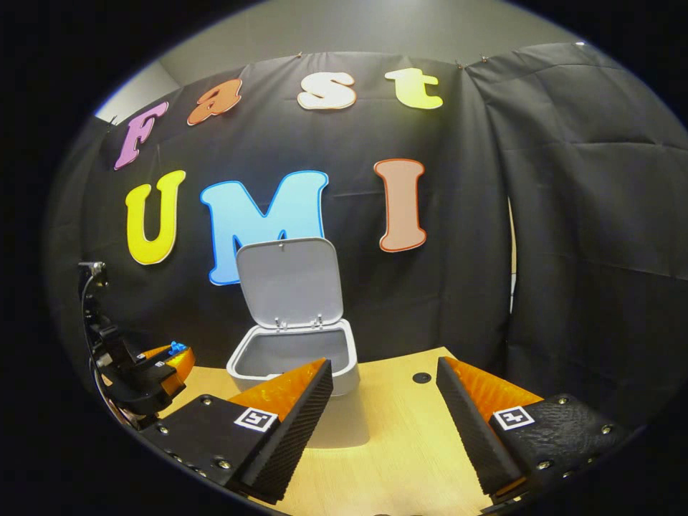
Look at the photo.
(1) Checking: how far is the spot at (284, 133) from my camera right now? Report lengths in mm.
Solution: ~540mm.
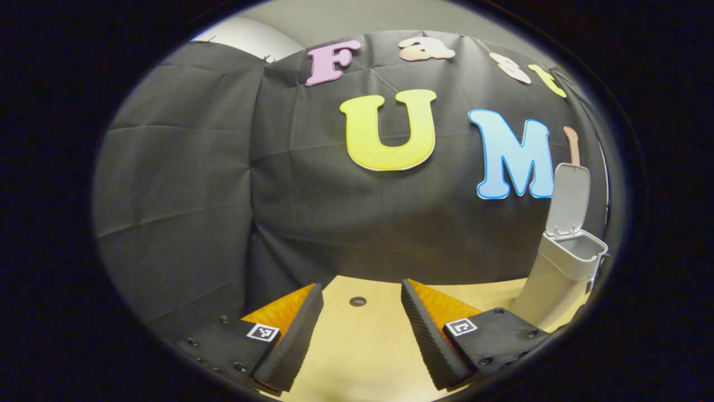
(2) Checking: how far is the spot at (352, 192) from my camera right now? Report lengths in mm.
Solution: ~617mm.
